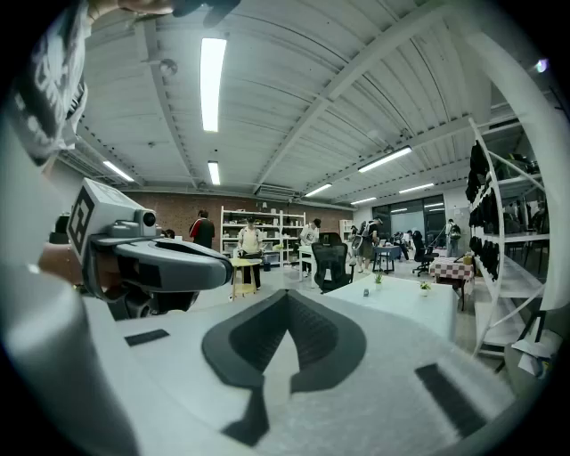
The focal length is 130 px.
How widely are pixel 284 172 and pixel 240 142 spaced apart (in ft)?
5.389

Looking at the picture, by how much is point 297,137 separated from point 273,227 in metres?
3.294

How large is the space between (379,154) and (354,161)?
2.189 ft

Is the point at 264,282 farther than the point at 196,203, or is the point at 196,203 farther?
the point at 196,203

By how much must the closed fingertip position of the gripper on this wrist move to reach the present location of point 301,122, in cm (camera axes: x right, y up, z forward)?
(22.8, 160.2, 164.0)

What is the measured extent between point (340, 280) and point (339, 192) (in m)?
4.529

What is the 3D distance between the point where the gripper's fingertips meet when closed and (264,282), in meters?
3.284

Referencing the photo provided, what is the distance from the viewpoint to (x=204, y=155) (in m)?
2.643

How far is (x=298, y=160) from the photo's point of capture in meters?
3.152

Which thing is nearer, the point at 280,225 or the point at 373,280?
the point at 373,280

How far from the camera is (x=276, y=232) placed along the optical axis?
4791 mm

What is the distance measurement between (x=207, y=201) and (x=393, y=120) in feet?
18.157

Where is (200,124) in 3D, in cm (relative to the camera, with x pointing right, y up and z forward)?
(-145.6, 168.6, 171.2)

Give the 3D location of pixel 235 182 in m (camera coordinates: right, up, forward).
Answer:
(-1.695, 1.377, 4.136)

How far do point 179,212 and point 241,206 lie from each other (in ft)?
7.490

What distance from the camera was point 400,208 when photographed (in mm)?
4819

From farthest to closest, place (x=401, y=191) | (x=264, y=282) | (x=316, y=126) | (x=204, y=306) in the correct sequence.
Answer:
1. (x=401, y=191)
2. (x=264, y=282)
3. (x=316, y=126)
4. (x=204, y=306)

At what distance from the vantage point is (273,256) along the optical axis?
463.6 centimetres

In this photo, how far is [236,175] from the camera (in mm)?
3862

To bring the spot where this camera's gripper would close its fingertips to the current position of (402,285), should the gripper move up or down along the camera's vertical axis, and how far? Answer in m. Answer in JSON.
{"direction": "down", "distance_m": 0.366}

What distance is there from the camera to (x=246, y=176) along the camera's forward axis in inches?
156.66

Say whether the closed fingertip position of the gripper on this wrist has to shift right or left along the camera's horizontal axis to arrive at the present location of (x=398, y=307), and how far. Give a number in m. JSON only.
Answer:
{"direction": "right", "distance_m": 0.545}

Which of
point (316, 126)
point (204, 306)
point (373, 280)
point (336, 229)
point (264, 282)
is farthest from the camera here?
point (336, 229)

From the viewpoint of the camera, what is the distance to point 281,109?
164.0cm

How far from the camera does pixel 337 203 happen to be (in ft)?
19.351

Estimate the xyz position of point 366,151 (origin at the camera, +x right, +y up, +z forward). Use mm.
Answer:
(1796, 1629, 2545)

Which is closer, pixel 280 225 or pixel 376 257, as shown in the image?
pixel 376 257
